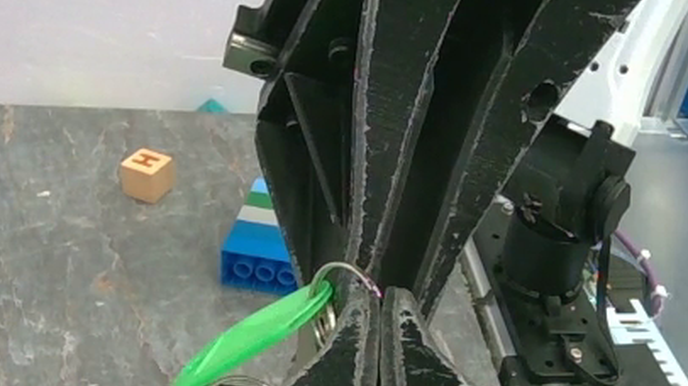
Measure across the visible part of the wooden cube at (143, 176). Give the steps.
Actual size ≈ 4.2 cm
Endpoints: (119, 176), (173, 176)
Size in pixels = 173 - 119 = 54 px
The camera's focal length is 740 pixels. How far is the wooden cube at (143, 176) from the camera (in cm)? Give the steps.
Depth = focal length * actual size / size in pixels = 740 * 4.2 / 54 = 57.6 cm
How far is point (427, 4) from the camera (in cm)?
14.9
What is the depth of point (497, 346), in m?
0.517
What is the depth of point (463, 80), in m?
0.169
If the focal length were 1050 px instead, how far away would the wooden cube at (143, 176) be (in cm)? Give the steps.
Depth = focal length * actual size / size in pixels = 1050 * 4.2 / 54 = 81.7 cm
